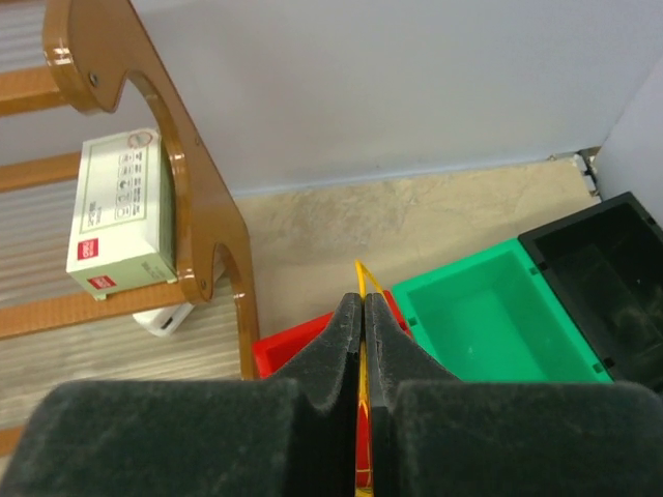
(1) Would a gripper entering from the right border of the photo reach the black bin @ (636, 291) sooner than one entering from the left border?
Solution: yes
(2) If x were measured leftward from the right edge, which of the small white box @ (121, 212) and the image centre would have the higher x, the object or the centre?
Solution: the object
